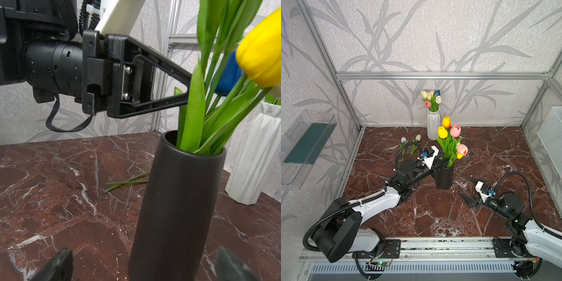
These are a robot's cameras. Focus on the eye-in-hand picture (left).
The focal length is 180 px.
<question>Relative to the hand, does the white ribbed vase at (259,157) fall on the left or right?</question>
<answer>That's right.</answer>
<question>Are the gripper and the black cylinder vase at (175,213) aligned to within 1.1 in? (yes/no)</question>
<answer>No.</answer>
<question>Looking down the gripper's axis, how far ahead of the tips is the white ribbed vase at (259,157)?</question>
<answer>About 31.3 cm, forward only.</answer>
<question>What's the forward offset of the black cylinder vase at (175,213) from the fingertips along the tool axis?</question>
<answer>Roughly 7.6 cm ahead of the tips.</answer>
